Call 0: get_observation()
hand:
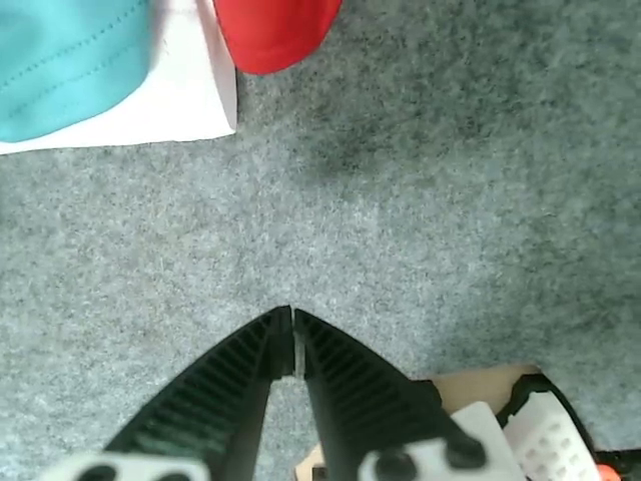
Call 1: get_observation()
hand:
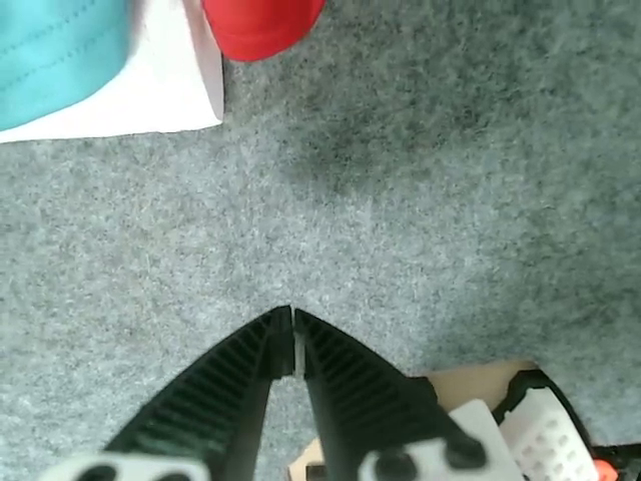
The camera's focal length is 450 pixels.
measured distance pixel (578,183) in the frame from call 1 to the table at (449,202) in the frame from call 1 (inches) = 1.8
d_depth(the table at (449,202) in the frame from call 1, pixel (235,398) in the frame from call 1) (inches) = 2.9
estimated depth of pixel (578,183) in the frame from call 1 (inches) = 6.5
